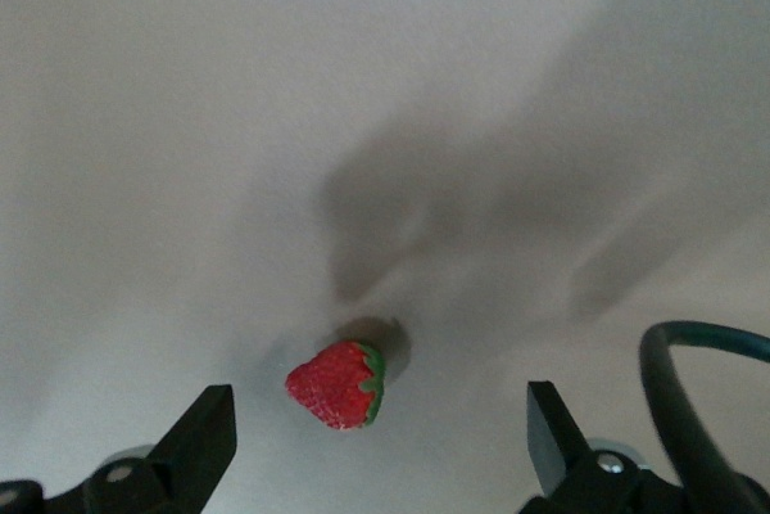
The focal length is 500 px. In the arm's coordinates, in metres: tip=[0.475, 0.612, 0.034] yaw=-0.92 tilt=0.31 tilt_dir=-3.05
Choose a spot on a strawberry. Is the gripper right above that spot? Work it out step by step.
Strawberry: pixel (338, 386)
Spot straight below the gripper: (400, 325)
Error right in the picture: about -0.019 m
Error up in the picture: about -0.010 m
Picture right, in the arm's axes = (cos(yaw), sin(yaw)) = (cos(-0.92), sin(-0.92)) = (0.606, -0.796)
Picture up, in the arm's axes = (-sin(yaw), cos(yaw)) = (0.796, 0.606)
Move = error right * picture right + error up * picture up = -0.019 * (0.606, -0.796) + (-0.010) * (0.796, 0.606) = (-0.019, 0.009) m
Target = tip + move = (0.475, 0.612) + (-0.019, 0.009) = (0.456, 0.621) m
Length of the move = sqrt((-0.019)^2 + 0.009^2) = 0.021 m
Lined up (within 0.02 m)? 0.021 >= 0.02, so no
